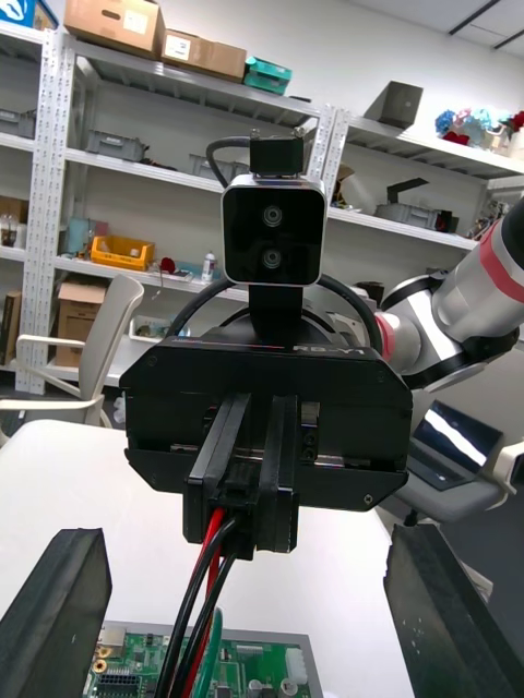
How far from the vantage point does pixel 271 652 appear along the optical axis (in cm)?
35.1

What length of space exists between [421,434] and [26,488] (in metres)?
1.574

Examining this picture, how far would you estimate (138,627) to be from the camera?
343mm

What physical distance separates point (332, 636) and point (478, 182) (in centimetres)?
317.5

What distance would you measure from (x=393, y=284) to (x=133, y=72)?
2.131 m

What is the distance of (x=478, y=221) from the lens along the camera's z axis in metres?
2.900

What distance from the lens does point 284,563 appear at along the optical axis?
2.170ft

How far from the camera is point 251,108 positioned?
99.74 inches

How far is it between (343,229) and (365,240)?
17.9cm

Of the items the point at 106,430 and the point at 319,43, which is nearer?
the point at 106,430

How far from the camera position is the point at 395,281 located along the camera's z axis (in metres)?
3.131

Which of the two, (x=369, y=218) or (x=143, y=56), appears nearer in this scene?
(x=143, y=56)

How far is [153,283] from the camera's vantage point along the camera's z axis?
2457 millimetres

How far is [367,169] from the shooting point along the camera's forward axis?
2.841 meters

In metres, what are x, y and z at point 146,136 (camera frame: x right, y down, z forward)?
(-0.708, -1.342, 2.706)

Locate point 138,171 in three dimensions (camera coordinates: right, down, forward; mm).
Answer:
(-638, -935, 2264)

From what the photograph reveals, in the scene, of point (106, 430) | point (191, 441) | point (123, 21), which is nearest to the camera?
point (191, 441)

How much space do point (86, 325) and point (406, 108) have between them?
7.123 ft

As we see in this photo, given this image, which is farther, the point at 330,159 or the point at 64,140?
the point at 330,159

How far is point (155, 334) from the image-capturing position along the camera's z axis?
269.9 centimetres

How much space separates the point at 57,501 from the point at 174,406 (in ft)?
2.057

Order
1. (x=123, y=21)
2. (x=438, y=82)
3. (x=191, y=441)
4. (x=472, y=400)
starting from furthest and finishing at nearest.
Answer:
(x=438, y=82) > (x=123, y=21) > (x=472, y=400) > (x=191, y=441)

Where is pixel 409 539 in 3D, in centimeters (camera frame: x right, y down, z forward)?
(3.8, 4.8, 10.6)
